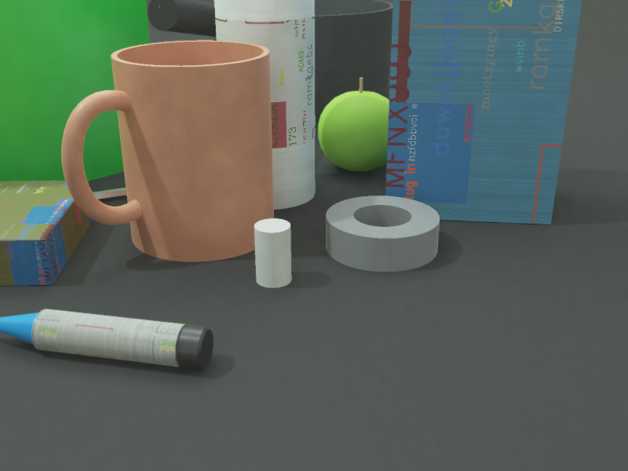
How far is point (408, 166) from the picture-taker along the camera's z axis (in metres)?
0.424

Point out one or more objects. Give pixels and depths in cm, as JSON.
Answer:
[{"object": "marker", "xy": [114, 337], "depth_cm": 28.9}]

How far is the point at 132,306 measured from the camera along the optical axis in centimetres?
34.0

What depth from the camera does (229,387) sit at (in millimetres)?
281

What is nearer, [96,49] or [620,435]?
[620,435]

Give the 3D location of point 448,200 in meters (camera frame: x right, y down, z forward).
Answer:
(0.081, -0.021, 0.430)

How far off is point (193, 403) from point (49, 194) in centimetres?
19.0

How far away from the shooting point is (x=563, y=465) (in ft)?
0.788

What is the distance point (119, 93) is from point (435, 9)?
17.3cm

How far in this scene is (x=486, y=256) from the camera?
0.390m

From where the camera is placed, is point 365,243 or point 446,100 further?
point 446,100

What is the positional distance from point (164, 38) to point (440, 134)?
2.639ft

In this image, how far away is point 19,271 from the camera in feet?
1.166

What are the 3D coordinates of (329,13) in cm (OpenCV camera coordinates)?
(1.6, -23.1, 74.8)

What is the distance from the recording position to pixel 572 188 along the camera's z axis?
48.9 centimetres

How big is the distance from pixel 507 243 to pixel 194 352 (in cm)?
20.3

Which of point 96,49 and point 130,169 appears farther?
point 96,49

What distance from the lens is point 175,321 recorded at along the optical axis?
0.327 m
